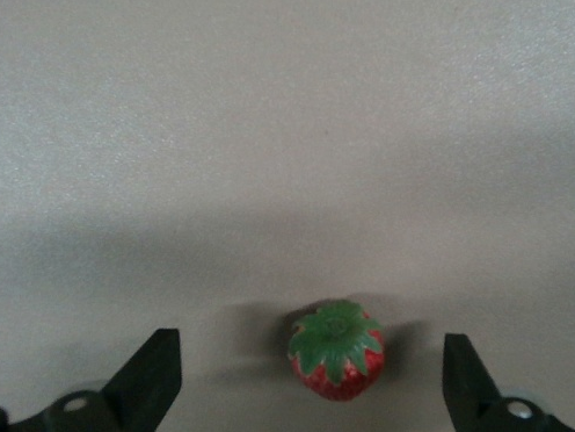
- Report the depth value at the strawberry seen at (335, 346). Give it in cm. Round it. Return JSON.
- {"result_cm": 14}
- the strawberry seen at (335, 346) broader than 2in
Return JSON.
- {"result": false}
